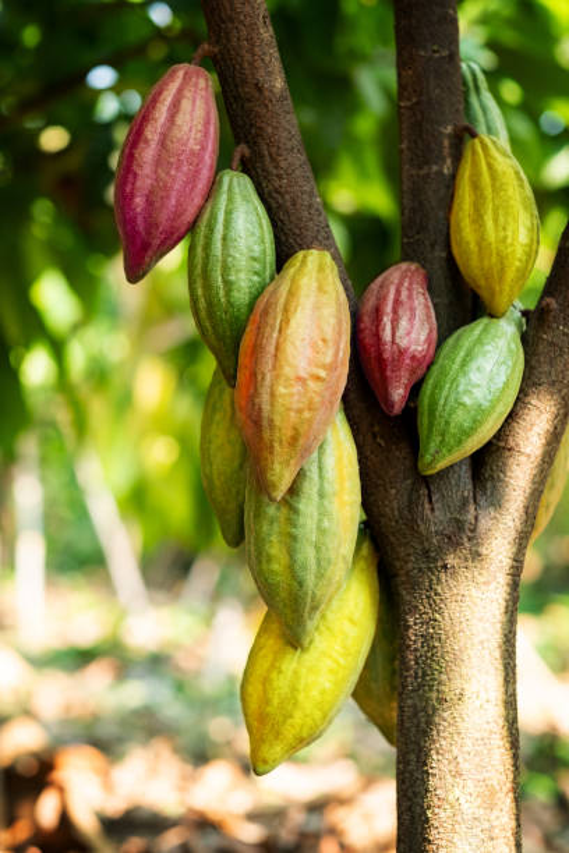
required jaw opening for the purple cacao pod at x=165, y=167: 7 cm.
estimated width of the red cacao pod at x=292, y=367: 8 cm.
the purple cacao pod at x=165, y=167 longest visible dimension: 17 cm.
